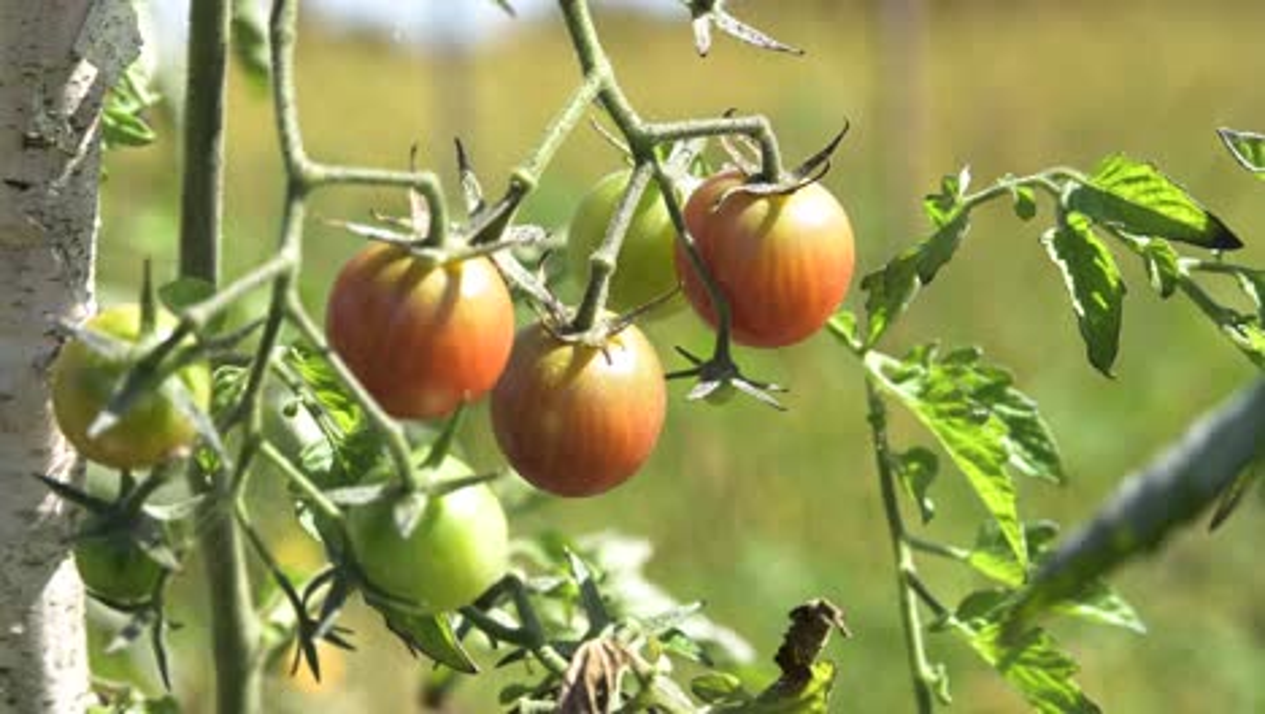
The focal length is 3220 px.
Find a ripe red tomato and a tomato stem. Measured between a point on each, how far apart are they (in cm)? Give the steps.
Ripe red tomato: at (420, 328), depth ≈ 55.1 cm
Tomato stem: at (612, 250), depth ≈ 59.6 cm
Offset across the image ≈ 3.6 cm
Depth offset = 59.6 - 55.1 = 4.5 cm
Distance = √(offset across the image² + depth offset²) = √(3.6² + 4.5²) = 5.8 cm
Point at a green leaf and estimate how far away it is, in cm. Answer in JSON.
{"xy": [960, 423], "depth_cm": 69.8}
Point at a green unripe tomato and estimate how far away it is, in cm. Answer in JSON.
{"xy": [101, 382], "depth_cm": 53.4}
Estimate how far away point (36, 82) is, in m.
0.627
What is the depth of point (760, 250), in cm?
62.0
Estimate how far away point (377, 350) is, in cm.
55.4
